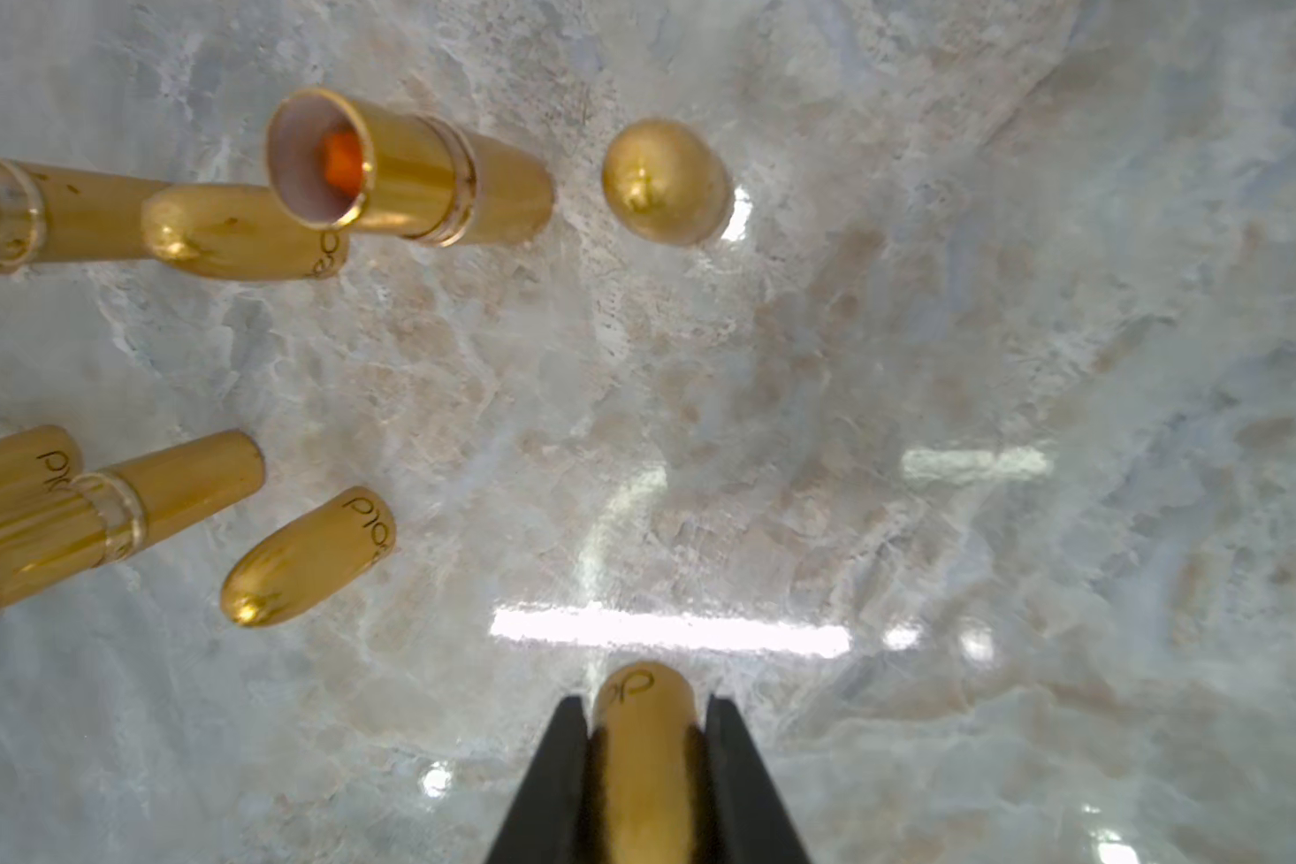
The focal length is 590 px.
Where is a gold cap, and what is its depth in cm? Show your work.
Location: (341, 538)
Opposite edges: (284, 526), (329, 595)
Apparent span = sqrt((329 - 284)**2 + (595 - 526)**2) = 82 px
Actual span ~ 1.8 cm
Depth = focal length * actual span / apparent span = 590 * 1.8 / 82 = 13.0 cm
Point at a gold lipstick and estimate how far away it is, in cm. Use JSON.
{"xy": [217, 232], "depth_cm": 11.4}
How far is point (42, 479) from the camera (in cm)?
17.0
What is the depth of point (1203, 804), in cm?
12.7
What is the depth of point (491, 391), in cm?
14.5
